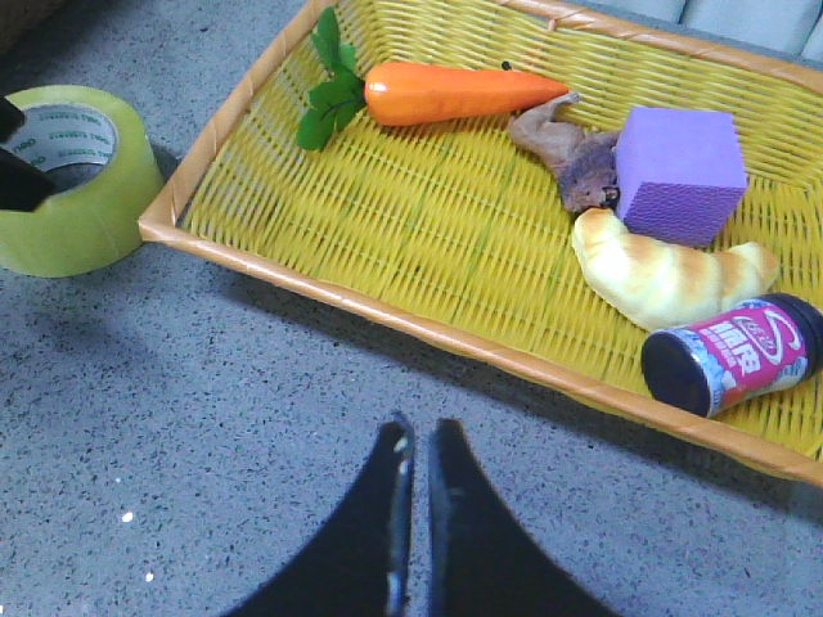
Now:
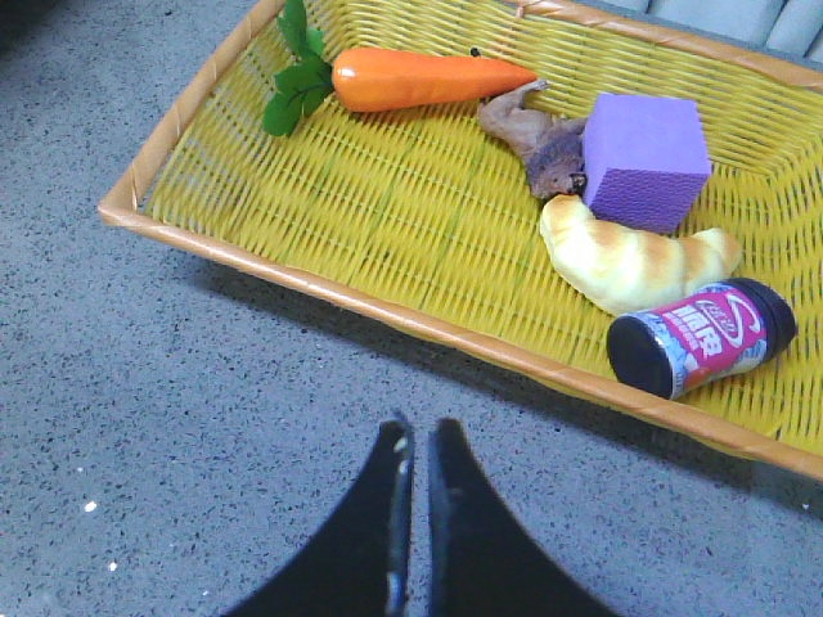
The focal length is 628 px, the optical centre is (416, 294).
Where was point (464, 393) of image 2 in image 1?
[496, 408]
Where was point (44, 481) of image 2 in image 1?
[83, 491]
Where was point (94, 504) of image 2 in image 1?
[131, 515]
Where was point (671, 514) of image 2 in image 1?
[708, 534]
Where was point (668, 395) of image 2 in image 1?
[704, 413]
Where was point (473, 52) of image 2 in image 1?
[505, 65]
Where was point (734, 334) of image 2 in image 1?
[773, 351]
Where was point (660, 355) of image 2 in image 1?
[697, 372]
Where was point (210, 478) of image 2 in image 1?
[244, 490]
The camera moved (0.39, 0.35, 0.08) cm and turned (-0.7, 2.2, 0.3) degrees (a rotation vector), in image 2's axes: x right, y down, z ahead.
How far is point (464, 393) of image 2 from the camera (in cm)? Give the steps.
Match in image 1: (496, 408)
Lens distortion: small
Corrected for the turn = (496, 408) rotated by (0.7, -2.2, -0.3) degrees = (472, 399)
Disparity in x = 472 - 464 = 8 px, too small to triangulate
Estimated depth ≈ 34.2 cm
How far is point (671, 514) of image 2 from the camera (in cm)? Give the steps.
Match in image 1: (708, 534)
Lens distortion: small
Corrected for the turn = (708, 534) rotated by (0.7, -2.2, -0.3) degrees = (679, 520)
Disparity in x = 679 - 671 = 8 px, too small to triangulate
Estimated depth ≈ 31.7 cm
